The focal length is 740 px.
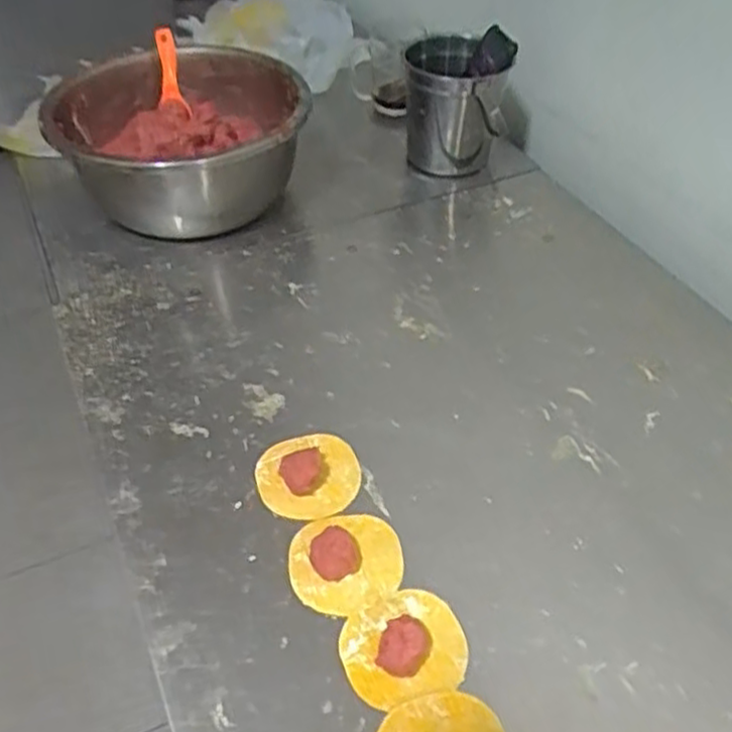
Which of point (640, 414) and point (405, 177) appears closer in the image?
point (640, 414)

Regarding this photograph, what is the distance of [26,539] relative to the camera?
1.409m

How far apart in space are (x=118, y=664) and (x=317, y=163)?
35.88 inches

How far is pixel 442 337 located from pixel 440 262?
0.374 feet

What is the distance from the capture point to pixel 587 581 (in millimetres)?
526

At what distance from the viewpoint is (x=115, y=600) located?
131.8cm

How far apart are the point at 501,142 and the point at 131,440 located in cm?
53.6

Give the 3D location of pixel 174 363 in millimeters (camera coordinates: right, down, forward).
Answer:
(-172, -2, 663)

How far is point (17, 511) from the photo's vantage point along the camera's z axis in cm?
146.2

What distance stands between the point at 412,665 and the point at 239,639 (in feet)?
0.386

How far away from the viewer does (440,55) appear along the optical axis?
0.832 metres

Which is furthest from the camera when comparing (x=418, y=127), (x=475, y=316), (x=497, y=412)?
(x=418, y=127)

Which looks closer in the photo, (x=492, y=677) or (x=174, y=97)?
(x=492, y=677)

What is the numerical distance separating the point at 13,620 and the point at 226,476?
3.163ft

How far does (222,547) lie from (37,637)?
948 millimetres

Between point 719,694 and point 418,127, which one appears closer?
point 719,694

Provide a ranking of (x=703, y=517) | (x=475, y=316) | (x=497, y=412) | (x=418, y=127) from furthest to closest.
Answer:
1. (x=418, y=127)
2. (x=475, y=316)
3. (x=497, y=412)
4. (x=703, y=517)

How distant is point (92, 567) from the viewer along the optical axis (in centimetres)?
136.2

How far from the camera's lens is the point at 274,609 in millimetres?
514

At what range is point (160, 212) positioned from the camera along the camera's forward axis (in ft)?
2.440

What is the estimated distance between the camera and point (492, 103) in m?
0.829

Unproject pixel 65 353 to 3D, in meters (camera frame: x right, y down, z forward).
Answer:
(-0.282, -0.012, 0.692)

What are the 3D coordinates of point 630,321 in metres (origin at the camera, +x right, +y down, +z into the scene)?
(0.250, -0.042, 0.698)
